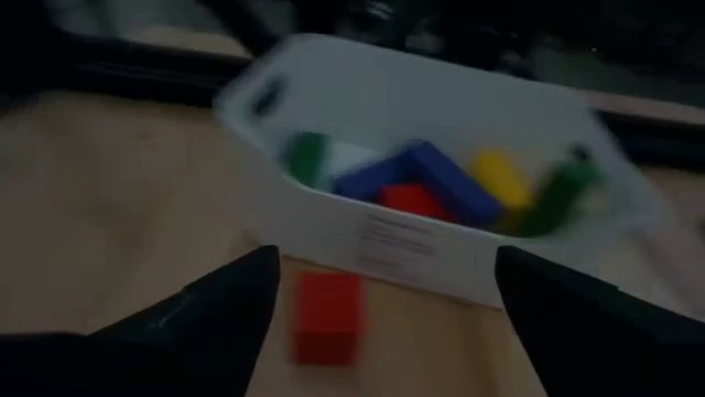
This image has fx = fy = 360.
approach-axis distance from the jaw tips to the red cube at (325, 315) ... 2.6 centimeters
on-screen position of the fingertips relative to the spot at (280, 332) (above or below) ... above
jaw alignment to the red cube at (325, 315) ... left 2.3 centimeters / down 4.1 centimeters
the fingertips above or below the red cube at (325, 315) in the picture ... above
